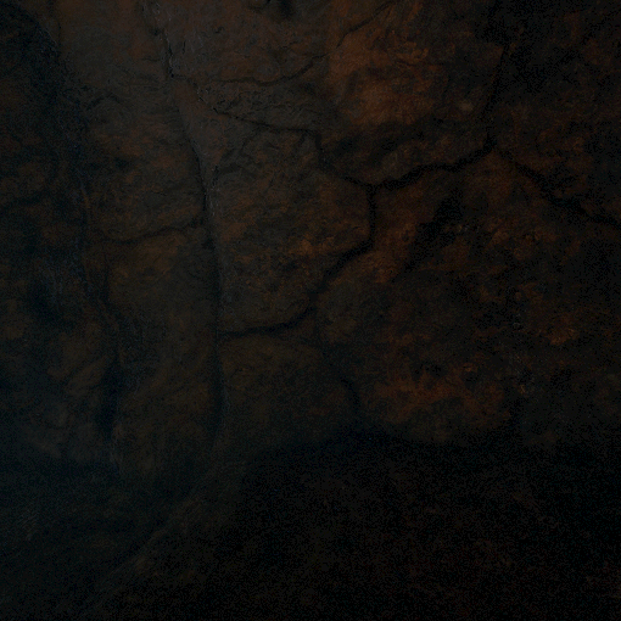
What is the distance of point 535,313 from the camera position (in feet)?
10.8

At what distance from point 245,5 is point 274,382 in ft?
11.3

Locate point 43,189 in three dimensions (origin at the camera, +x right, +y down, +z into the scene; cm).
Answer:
(-322, -147, 471)

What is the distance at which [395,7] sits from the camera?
3342 mm

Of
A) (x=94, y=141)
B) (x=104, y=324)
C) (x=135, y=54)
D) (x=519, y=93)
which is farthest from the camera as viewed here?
(x=104, y=324)

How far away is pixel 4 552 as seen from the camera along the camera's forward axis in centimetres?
298

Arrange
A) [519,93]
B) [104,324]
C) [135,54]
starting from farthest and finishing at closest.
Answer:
1. [104,324]
2. [135,54]
3. [519,93]

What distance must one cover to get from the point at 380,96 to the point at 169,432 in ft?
12.5

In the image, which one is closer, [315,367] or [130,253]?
[315,367]

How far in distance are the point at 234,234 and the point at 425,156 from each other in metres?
2.08

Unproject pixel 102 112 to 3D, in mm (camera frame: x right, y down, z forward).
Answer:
(-2205, -2110, 4104)

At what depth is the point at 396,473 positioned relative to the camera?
2.96m

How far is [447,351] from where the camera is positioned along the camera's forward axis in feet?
11.8

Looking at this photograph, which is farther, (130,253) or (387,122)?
(130,253)

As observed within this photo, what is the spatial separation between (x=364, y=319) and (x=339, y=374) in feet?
1.97

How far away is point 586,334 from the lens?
2994mm

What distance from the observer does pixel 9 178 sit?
471 cm

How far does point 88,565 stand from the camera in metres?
2.71

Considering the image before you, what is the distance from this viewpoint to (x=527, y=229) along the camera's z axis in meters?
3.32

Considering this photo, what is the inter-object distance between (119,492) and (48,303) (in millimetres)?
2653

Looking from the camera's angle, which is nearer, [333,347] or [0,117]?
[333,347]

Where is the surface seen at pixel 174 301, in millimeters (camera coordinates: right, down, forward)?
(-1483, -105, 4309)

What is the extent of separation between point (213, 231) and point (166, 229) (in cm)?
52
